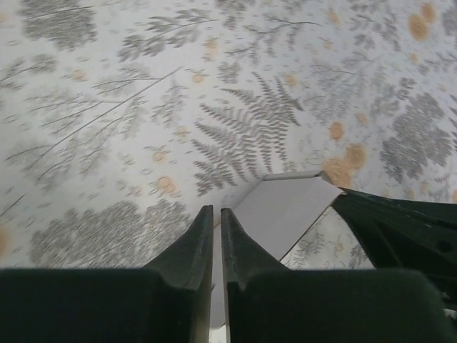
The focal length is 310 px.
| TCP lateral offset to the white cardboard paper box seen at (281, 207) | Right by 4.8 cm. |
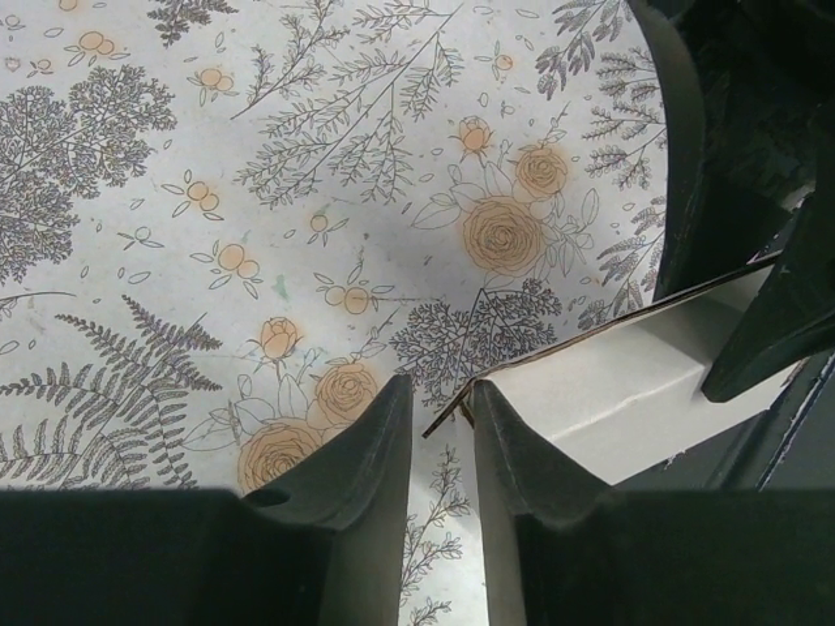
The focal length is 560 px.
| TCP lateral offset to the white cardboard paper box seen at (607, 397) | Right by 4.6 cm. |
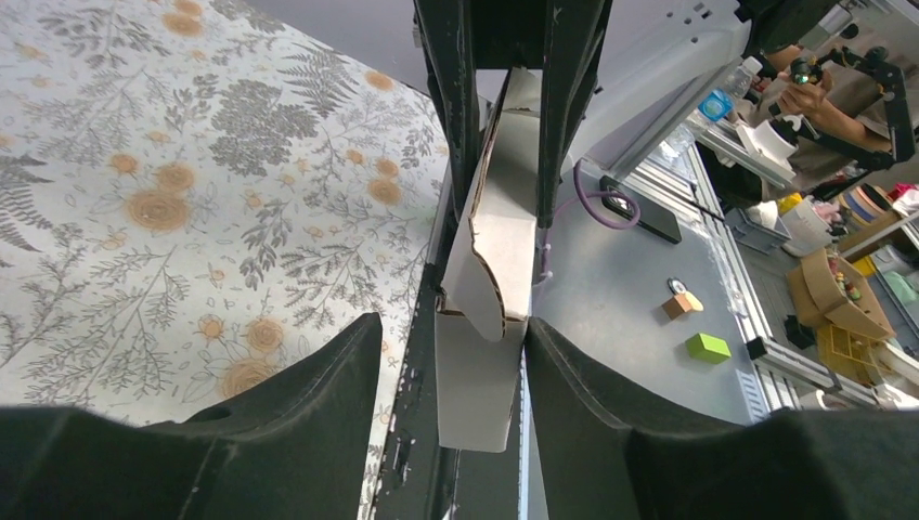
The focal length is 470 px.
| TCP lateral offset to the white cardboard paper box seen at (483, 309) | Right by 0.8 cm. |
